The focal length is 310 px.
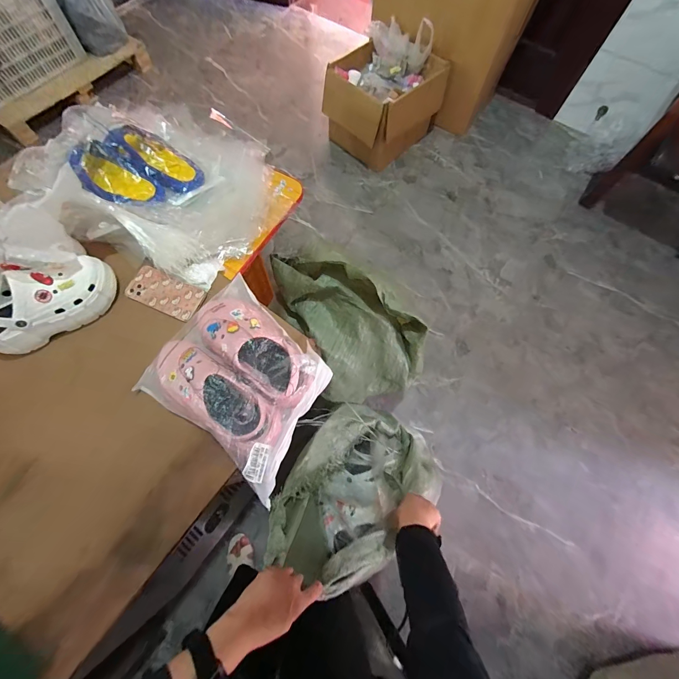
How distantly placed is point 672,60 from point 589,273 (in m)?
0.900

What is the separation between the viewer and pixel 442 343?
132.6 cm

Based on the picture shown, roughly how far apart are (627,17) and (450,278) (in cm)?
128.4

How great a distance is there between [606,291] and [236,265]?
1482mm

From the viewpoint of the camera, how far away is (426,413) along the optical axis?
1.225 m

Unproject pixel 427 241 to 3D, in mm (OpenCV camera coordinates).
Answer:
(415, -459, 1470)

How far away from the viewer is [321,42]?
6.249ft

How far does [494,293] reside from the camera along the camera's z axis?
1373mm

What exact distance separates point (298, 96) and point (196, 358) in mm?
1868

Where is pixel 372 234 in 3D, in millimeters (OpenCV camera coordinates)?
(159, -506, 1507)

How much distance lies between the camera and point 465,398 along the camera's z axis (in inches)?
48.69

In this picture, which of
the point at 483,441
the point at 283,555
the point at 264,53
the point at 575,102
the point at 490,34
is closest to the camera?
the point at 283,555

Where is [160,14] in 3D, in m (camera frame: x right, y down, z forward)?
(-1.073, -1.952, 1.880)

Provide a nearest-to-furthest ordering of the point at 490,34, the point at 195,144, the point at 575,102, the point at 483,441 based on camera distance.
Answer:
the point at 195,144, the point at 483,441, the point at 490,34, the point at 575,102

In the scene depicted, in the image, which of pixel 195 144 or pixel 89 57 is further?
pixel 89 57

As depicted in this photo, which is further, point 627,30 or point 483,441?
point 627,30

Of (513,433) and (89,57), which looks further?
(89,57)

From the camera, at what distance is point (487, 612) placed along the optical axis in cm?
98.3

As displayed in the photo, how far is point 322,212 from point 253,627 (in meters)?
1.506

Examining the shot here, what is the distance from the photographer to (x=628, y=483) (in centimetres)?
111.0

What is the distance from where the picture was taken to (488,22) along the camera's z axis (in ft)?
4.270

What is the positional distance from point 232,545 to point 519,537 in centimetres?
96.5

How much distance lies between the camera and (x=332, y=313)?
0.855m
